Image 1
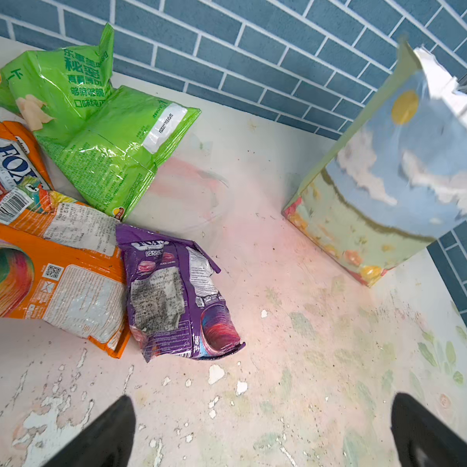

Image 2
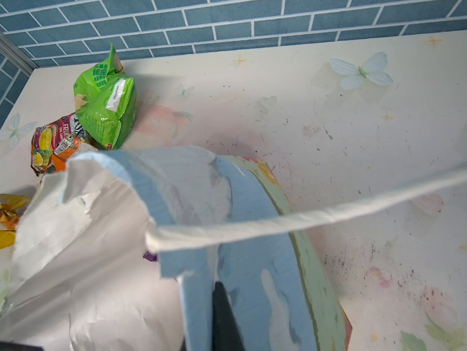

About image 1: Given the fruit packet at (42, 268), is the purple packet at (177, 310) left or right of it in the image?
right
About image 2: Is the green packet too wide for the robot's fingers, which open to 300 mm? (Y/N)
N
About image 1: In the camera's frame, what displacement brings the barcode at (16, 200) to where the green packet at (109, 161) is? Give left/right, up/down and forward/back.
right by 59 mm, up by 46 mm and forward by 43 mm
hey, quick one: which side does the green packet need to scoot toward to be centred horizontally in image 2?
right
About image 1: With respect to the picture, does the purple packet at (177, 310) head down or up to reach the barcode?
up
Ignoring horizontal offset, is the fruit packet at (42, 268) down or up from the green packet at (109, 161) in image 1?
down
